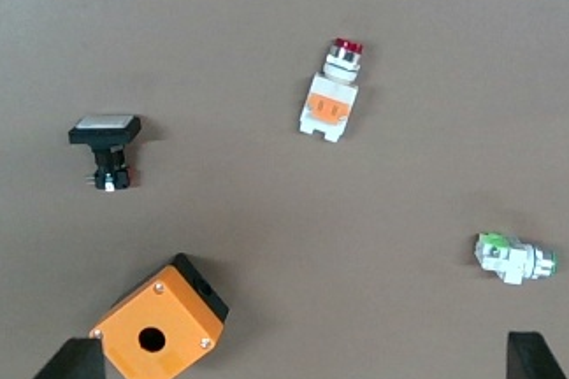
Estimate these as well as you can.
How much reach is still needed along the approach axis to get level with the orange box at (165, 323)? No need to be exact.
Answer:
approx. 0.36 m
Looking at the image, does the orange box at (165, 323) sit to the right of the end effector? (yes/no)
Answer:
no
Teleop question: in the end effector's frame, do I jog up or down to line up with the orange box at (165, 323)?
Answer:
down
